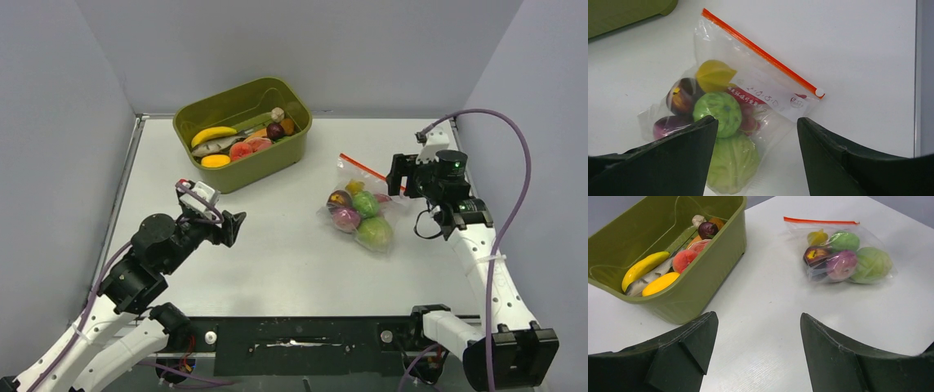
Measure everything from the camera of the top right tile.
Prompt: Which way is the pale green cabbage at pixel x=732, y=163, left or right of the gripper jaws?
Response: left

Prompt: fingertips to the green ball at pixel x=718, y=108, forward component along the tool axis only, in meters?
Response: 0.074 meters

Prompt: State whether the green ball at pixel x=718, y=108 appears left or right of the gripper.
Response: left

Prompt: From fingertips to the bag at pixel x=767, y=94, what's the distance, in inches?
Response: 8.6 inches

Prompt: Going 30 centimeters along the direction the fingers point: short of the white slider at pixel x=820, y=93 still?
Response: nope

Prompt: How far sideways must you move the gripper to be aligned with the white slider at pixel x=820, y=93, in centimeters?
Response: 12.7 centimeters right

